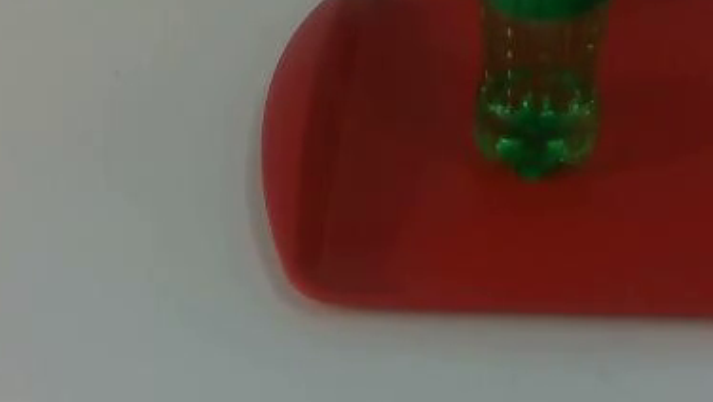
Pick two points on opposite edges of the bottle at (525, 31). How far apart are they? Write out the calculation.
Real span ≈ 5.3 cm
Edges: (484, 30), (602, 33)
Span in pixels = √((602 − 484)² + (33 − 30)²) = 118 px
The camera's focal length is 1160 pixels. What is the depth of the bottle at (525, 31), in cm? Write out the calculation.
Distance from the camera = focal length × real span ÷ span in pixels = 1160 × 5.3 ÷ 118 = 52.1 cm
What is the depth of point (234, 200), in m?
0.582
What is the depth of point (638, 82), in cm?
62.2
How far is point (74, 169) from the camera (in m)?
0.602
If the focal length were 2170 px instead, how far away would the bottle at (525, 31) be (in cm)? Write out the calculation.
Distance from the camera = focal length × real span ÷ span in pixels = 2170 × 5.3 ÷ 118 = 97.5 cm
